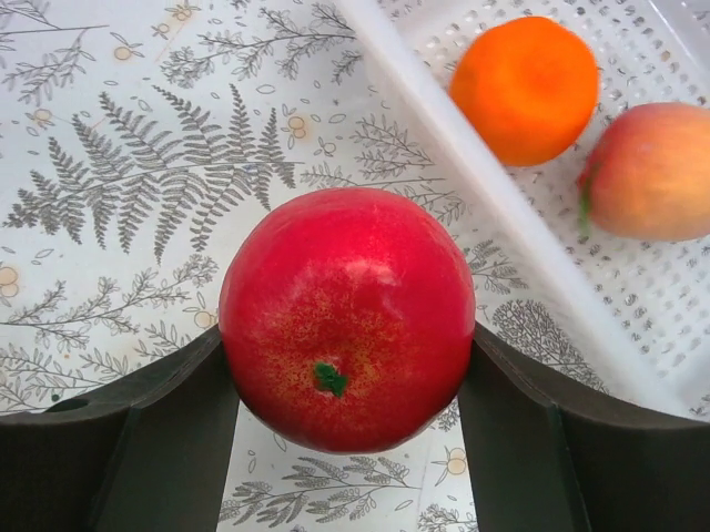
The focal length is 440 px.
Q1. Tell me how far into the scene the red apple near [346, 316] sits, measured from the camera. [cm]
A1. 10.2

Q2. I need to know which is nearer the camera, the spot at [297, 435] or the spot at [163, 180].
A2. spot at [297, 435]

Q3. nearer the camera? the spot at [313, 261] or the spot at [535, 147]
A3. spot at [313, 261]

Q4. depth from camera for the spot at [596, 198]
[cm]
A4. 23.5

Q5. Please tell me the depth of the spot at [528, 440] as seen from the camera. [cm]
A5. 8.5

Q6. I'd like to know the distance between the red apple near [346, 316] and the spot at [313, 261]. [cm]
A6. 1.5

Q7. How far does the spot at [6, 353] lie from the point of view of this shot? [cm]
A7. 22.6

